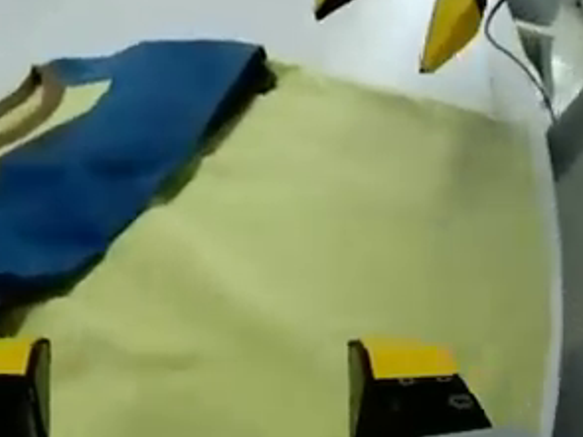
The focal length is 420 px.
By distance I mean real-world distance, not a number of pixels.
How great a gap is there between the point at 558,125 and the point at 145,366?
376mm

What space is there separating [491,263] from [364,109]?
16.1 centimetres

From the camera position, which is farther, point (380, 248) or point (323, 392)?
point (380, 248)

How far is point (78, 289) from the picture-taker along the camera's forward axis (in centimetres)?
18.6

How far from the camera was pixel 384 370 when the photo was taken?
0.321 feet

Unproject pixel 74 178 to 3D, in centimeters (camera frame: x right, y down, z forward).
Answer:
(-12.8, -2.1, 22.5)

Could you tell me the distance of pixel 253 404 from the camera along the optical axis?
0.524ft

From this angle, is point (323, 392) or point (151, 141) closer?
point (323, 392)

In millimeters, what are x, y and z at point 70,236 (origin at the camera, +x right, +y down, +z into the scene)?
(-117, 12, 203)

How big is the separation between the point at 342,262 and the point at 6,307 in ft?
0.555

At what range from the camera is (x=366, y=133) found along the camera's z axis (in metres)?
0.297

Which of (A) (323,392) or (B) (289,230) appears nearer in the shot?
(A) (323,392)

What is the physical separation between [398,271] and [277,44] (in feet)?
0.946

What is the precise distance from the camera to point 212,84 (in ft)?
1.013

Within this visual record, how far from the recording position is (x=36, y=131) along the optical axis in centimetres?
27.4

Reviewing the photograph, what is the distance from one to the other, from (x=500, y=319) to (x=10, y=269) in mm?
248

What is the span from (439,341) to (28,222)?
22.5 cm

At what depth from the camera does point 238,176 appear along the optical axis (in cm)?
25.6

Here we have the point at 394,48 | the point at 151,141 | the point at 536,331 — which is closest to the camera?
the point at 536,331

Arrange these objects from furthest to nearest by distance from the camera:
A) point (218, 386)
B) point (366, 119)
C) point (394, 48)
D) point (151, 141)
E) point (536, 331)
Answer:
1. point (394, 48)
2. point (366, 119)
3. point (151, 141)
4. point (536, 331)
5. point (218, 386)

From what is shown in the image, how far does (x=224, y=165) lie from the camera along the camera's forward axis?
26.3 cm

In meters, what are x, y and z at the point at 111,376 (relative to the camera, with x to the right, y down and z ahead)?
(-0.072, 0.070, 0.158)

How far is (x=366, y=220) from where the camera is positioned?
0.237m
